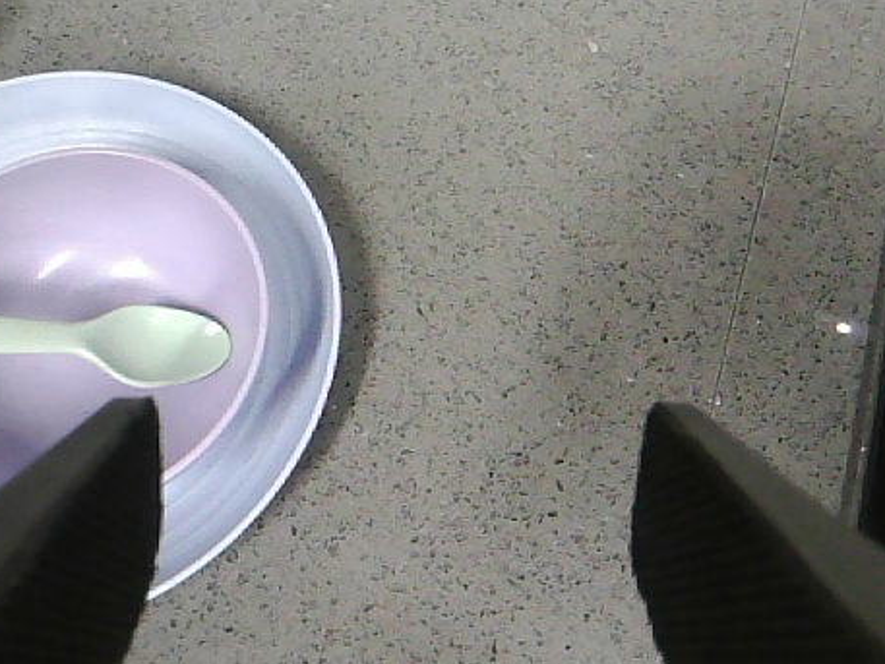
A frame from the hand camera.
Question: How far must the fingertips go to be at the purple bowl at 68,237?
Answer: ~296 mm.

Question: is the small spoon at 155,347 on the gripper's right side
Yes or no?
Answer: No.

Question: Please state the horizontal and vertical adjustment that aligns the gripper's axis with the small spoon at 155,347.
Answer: Left 92 mm, down 101 mm.

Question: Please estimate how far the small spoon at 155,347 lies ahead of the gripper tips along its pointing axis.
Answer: ~223 mm.

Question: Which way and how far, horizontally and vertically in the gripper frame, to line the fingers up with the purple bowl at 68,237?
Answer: Left 132 mm, down 68 mm.

